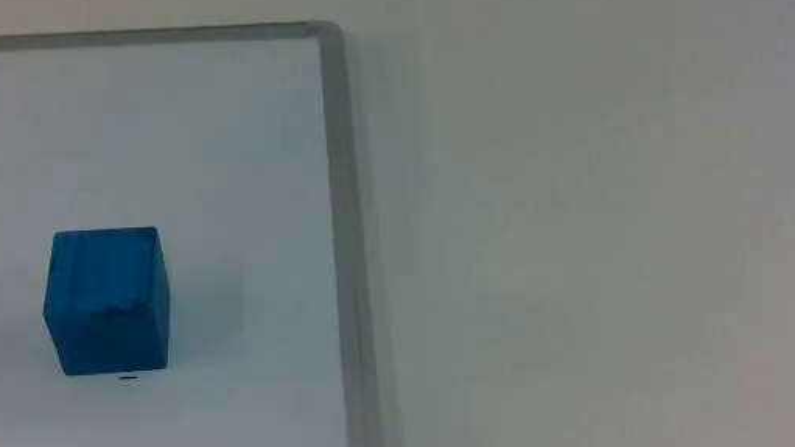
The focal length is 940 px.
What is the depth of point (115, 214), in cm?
52.6
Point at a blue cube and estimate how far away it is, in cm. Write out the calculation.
Pixel: (106, 302)
Opposite edges: (102, 229), (110, 372)
Size in pixels = √((110 - 102)² + (372 - 229)²) = 143 px
True size ≈ 6.7 cm
Depth = focal length × true size / size in pixels = 940 × 6.7 / 143 = 44.0 cm
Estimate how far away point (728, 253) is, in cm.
49.9
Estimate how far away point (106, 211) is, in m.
0.528
